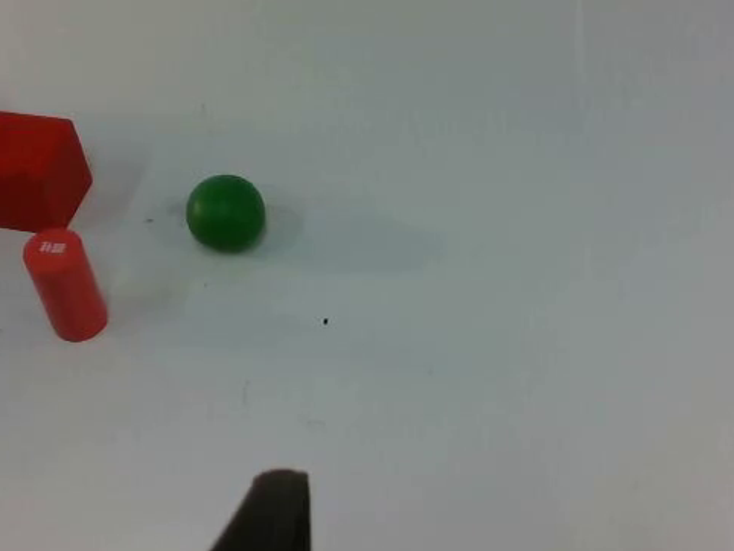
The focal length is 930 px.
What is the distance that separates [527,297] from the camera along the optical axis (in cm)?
50.6

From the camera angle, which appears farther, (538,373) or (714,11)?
(714,11)

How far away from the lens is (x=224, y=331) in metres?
0.493

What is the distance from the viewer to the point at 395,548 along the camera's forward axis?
41.0cm

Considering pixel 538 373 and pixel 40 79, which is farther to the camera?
pixel 40 79

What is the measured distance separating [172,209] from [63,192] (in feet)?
0.206

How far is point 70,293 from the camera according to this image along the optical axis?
45.9 centimetres

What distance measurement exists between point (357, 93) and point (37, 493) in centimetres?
33.3

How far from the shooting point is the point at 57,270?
44.5cm

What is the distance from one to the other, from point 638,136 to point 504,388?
0.219m

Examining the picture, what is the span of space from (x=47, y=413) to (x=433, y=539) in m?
0.199

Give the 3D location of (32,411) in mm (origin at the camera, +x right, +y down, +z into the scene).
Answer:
(-166, 68, 460)

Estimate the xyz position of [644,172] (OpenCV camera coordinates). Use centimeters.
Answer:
(16.9, -6.3, 57.2)

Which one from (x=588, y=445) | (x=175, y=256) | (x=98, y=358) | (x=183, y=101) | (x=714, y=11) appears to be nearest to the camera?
(x=588, y=445)

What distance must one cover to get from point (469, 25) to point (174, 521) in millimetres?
424

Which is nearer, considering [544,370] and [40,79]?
[544,370]

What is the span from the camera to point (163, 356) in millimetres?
482

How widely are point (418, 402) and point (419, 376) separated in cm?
1.6

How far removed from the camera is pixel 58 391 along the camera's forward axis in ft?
1.535

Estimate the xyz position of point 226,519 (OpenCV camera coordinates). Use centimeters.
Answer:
(-6.4, 11.1, 42.0)

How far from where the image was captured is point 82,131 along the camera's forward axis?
23.72 inches

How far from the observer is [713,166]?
576 mm

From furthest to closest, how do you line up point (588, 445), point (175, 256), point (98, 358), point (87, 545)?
point (175, 256) > point (98, 358) > point (588, 445) > point (87, 545)
